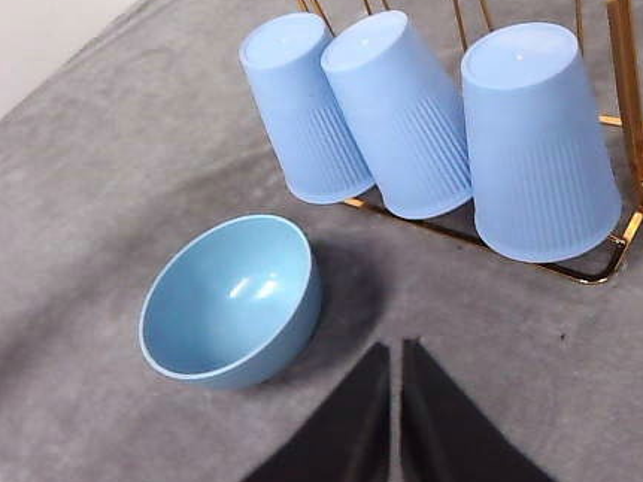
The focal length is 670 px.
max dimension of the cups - 124 millimeters
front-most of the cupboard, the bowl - the cupboard
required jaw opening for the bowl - 120 millimeters
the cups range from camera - 319 millimeters
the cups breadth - 66 millimeters
